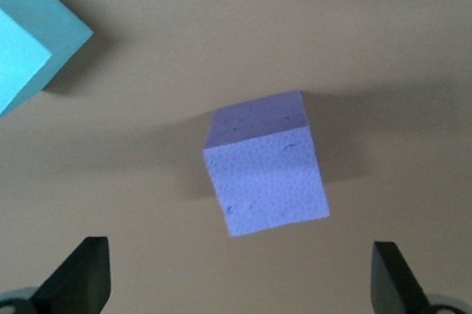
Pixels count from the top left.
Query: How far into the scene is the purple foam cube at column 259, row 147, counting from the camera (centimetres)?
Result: 25.3 centimetres
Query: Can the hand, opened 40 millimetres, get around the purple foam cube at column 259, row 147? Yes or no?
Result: no
